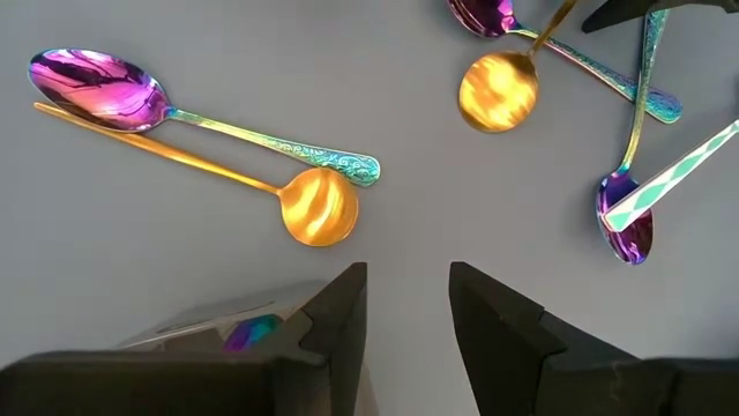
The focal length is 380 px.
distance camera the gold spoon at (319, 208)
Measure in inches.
Approx. 8.9 inches
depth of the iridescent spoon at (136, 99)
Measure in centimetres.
Approx. 21.2 centimetres
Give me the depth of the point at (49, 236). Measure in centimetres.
Approx. 22.8 centimetres
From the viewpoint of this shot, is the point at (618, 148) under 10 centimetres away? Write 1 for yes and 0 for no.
0
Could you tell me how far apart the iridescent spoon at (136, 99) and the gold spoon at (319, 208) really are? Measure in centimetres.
Approx. 12.1 centimetres
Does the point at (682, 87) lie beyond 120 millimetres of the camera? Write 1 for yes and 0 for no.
1
